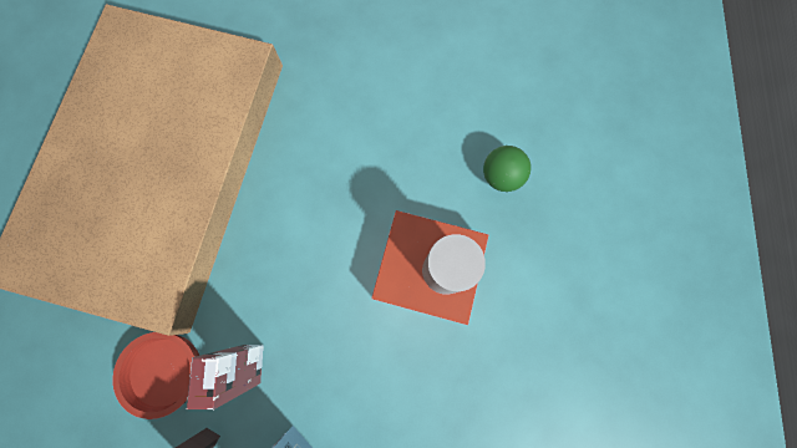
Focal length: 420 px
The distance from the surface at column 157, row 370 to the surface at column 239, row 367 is 10 cm.
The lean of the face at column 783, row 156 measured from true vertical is 0°.
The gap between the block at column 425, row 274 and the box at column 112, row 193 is 14 cm.
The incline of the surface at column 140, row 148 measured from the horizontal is 0°.
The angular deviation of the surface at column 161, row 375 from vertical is 90°.
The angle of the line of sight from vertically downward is 11°.
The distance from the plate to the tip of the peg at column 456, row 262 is 6 cm.
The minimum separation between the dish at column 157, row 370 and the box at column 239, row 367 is 3 cm.
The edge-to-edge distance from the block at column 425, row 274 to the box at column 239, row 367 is 10 cm.
